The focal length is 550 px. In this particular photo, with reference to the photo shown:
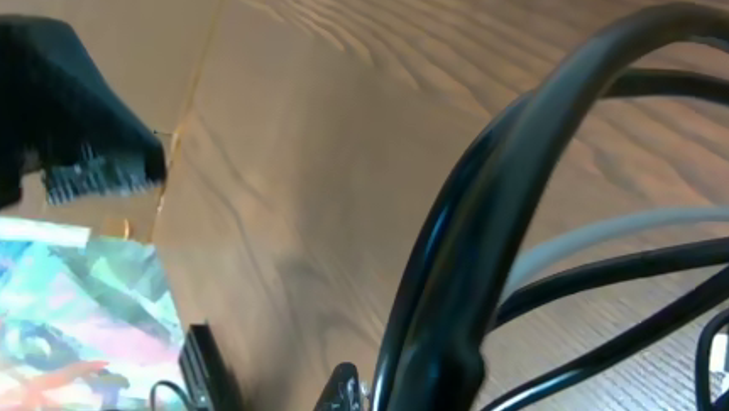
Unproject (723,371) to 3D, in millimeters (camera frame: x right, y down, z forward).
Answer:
(145, 67, 218)

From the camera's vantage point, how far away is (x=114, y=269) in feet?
3.373

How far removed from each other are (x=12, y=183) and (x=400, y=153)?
275mm

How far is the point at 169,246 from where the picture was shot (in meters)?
0.907

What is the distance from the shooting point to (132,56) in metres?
0.872

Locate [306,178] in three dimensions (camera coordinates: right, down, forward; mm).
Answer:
(-57, -27, 547)

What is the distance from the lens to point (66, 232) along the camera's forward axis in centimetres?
95.9

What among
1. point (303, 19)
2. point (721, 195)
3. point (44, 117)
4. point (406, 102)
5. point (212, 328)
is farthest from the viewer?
point (212, 328)

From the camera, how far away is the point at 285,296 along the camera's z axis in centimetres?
54.5

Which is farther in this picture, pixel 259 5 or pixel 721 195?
pixel 259 5

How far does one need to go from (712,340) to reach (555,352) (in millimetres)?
80

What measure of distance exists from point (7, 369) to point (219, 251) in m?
0.627

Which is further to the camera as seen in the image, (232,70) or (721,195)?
(232,70)

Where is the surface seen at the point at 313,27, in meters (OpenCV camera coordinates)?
(-0.054, -0.189, 0.591)

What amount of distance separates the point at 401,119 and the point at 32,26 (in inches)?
11.05

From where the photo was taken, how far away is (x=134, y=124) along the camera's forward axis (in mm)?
173

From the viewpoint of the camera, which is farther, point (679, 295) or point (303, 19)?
point (303, 19)

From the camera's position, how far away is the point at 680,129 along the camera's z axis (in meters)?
0.254

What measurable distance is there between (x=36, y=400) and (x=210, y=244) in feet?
2.125

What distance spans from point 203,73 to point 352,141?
19.96 inches

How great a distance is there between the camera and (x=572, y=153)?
0.986 feet

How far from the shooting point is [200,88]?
90.4 centimetres

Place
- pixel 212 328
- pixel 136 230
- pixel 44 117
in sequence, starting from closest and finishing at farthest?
pixel 44 117 < pixel 212 328 < pixel 136 230
